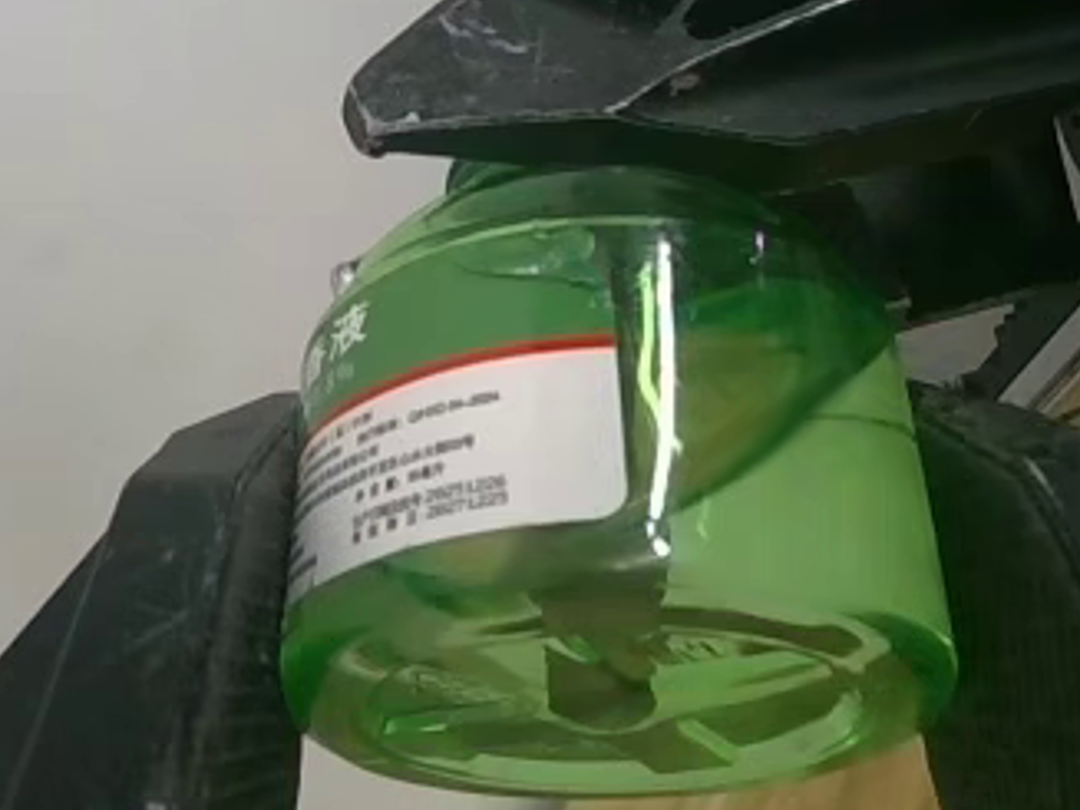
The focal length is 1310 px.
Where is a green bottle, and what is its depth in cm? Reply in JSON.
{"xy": [615, 543], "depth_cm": 6.9}
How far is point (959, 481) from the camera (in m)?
0.081
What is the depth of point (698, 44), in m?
0.083
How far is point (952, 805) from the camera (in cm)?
8.1
